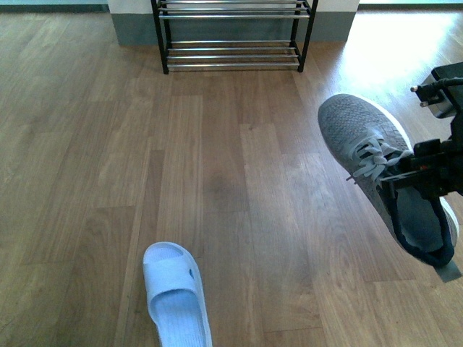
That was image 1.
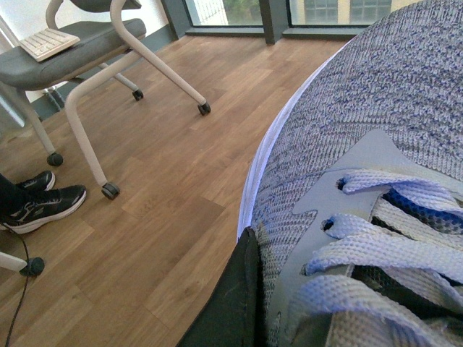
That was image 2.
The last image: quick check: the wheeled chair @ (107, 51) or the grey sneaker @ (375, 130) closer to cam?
The grey sneaker.
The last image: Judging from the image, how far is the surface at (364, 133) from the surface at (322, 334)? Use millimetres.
60 mm.
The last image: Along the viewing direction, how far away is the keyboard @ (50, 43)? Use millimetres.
853 mm.
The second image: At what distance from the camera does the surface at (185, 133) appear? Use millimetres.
1223 mm.
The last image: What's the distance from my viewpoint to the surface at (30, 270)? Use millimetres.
839 mm.
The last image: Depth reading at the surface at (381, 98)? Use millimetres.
98 mm.
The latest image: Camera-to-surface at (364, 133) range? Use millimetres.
90 mm.
